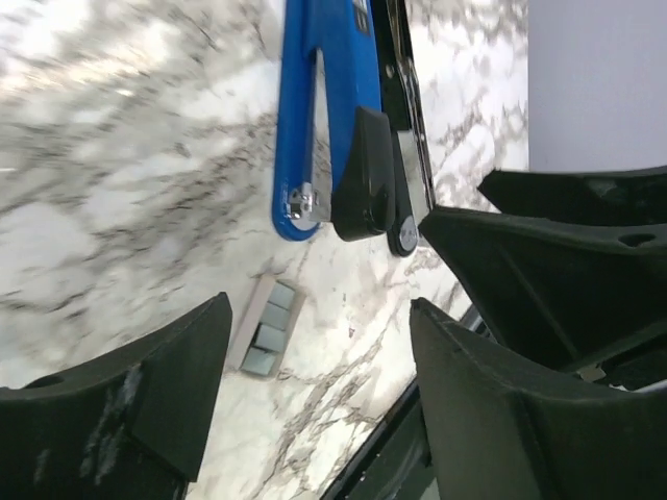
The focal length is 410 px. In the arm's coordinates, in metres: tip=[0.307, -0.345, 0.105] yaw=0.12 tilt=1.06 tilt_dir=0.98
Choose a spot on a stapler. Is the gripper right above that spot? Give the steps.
Stapler: pixel (383, 193)
Spot straight below the gripper: (194, 275)
Error right in the picture ≈ 0.066 m
Error up in the picture ≈ 0.040 m
Picture right, in the arm's axes = (cos(yaw), sin(yaw)) = (cos(0.12), sin(0.12)) = (0.993, 0.120)
Picture up, in the arm's axes = (-sin(yaw), cos(yaw)) = (-0.120, 0.993)
Move = error right · picture right + error up · picture up = 0.066 · (0.993, 0.120) + 0.040 · (-0.120, 0.993) = (0.061, 0.048) m
Goal = tip + move = (0.307, -0.345) + (0.061, 0.048) = (0.368, -0.297) m
Length of the move = √(0.061² + 0.048²) = 0.078 m
Lined up (within 0.02 m)? 0.078 ≥ 0.02, so no
